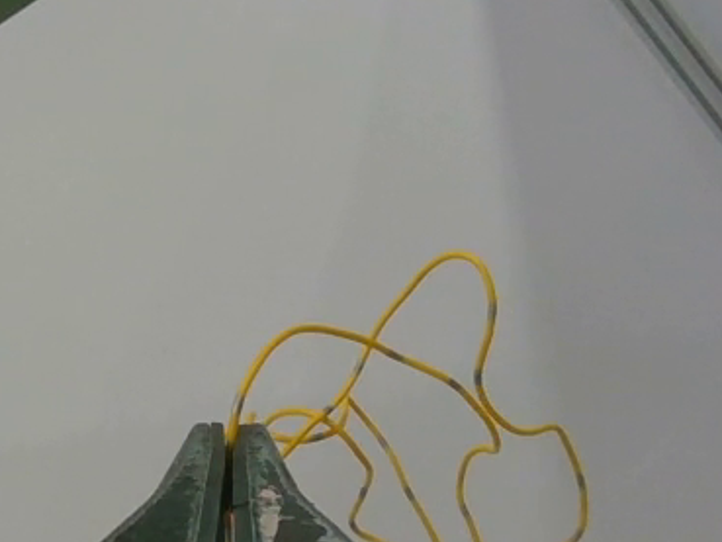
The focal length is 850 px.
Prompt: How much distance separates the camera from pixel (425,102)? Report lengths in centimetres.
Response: 84.3

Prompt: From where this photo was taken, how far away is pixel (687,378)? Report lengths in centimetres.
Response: 89.1

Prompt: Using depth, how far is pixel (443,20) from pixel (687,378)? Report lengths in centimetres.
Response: 43.2

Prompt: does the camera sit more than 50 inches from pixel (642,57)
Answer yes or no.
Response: no

